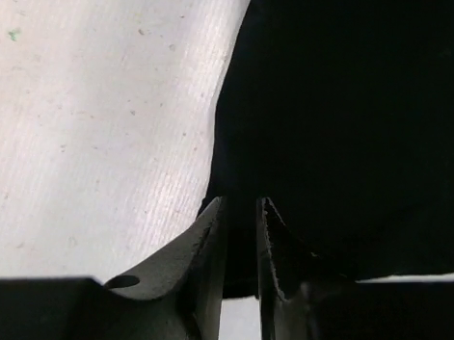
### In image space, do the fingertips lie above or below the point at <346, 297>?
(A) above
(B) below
A

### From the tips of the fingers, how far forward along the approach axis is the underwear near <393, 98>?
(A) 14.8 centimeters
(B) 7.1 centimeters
B

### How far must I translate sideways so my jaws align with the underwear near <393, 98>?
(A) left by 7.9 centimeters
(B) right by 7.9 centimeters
B

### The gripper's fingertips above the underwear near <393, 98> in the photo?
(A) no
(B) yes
A

